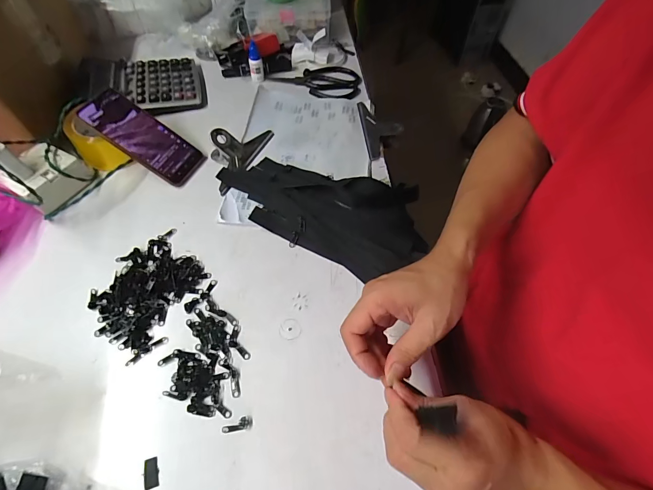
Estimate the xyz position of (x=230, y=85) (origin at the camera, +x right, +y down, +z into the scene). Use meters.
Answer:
(-0.190, -0.315, 0.671)

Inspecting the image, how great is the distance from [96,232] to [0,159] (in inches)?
5.40

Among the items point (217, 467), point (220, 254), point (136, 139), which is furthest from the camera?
point (136, 139)

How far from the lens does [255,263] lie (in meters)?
0.453

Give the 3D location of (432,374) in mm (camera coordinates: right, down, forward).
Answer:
(113, 138, 362)

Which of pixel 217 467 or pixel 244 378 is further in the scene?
pixel 244 378

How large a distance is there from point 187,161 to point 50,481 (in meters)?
0.415

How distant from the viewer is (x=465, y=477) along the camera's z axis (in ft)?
0.761

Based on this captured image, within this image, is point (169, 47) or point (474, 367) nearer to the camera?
point (474, 367)

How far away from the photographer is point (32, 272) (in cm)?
43.6

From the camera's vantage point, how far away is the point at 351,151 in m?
0.554

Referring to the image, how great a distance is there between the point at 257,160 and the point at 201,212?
0.403ft

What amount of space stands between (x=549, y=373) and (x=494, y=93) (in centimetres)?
207.2

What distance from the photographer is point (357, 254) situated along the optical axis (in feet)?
1.473

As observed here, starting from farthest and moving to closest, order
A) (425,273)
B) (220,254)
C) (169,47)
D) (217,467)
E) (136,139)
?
(169,47) > (136,139) > (220,254) > (217,467) > (425,273)

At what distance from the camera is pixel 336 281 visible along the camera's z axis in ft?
1.417

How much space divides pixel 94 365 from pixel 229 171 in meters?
0.304

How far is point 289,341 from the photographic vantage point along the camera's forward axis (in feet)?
1.284

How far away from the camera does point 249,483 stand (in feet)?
1.040

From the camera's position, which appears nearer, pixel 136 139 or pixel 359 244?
pixel 359 244

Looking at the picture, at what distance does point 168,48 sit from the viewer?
0.740m

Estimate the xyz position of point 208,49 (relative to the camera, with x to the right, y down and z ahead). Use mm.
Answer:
(-244, -404, 703)

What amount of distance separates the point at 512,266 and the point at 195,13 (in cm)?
89.9
